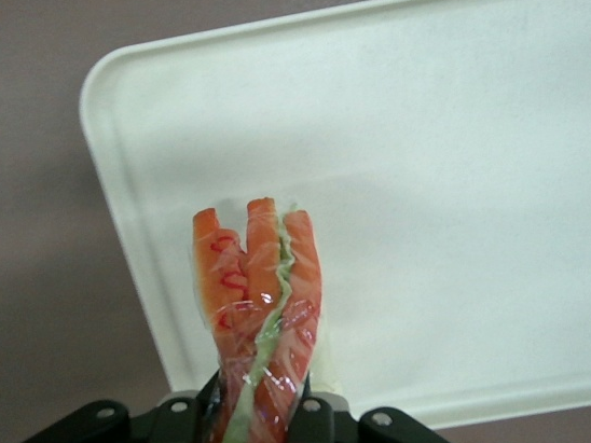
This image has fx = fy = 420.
<question>What's the distance to the sandwich near (258, 298) from the camera position?</question>
<answer>138 mm.</answer>
<question>I want the one farther from the camera, pixel (236, 109) or pixel (135, 322).</question>
<answer>The farther one is pixel (135, 322).</answer>
<question>Camera-to-pixel (272, 354) range?</question>
<answer>Depth: 124 mm.</answer>
<question>Which is the closer of the two, pixel (565, 333) or pixel (357, 46)?</question>
<answer>Pixel (357, 46) is the nearer one.</answer>
<question>What's the z-distance of pixel (492, 239) from the camera?</question>
<answer>Its depth is about 254 mm.</answer>
<question>What distance separates pixel (126, 359) from the camera?</question>
<answer>It's roughly 280 mm from the lens.</answer>
